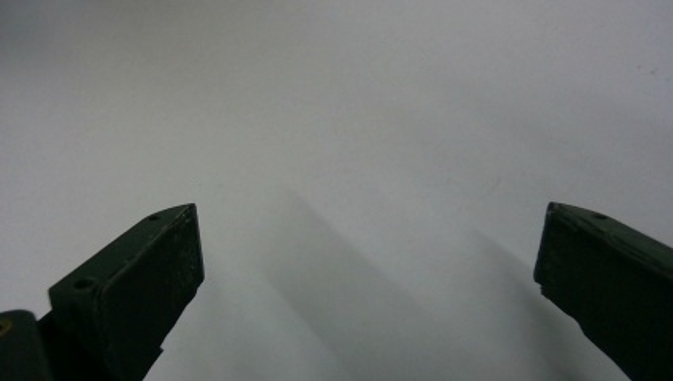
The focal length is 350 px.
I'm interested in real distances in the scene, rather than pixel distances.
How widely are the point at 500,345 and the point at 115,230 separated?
14.5cm

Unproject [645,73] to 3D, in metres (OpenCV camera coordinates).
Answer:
(0.123, -0.046, 0.137)

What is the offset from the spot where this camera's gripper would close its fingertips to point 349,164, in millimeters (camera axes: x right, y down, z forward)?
(-3, -17, 25)

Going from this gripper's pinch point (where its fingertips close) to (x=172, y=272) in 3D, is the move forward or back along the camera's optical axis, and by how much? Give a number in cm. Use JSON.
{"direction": "back", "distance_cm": 3.7}

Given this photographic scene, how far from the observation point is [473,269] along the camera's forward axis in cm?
11.2

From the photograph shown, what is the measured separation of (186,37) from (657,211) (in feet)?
0.738

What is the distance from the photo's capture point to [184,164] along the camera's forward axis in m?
0.149

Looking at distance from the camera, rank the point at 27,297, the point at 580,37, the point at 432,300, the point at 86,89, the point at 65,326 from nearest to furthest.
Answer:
the point at 65,326
the point at 432,300
the point at 27,297
the point at 580,37
the point at 86,89

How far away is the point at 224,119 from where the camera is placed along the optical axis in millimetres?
158

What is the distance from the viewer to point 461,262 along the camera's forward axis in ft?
0.372

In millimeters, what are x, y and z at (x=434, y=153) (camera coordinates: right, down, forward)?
(38, -14, 134)

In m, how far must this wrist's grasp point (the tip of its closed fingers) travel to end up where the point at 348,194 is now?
0.020

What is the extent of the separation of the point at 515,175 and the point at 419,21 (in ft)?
0.307

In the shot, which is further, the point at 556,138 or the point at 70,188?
the point at 70,188

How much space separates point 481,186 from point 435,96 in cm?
4.6

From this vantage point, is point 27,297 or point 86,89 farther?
point 86,89

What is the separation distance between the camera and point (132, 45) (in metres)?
0.196

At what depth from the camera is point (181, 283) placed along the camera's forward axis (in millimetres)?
79

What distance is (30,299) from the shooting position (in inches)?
5.07

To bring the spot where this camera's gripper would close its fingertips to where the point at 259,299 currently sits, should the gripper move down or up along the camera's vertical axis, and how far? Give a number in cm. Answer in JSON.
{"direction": "down", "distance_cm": 3.1}

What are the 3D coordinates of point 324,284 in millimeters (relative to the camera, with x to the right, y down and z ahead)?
(-4, 32, 116)

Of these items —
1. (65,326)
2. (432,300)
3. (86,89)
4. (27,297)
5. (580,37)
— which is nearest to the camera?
(65,326)

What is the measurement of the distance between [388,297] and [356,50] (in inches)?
4.61

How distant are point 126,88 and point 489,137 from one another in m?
0.178

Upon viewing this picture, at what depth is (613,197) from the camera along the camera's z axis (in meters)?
0.116

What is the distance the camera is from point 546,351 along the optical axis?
9.8 cm
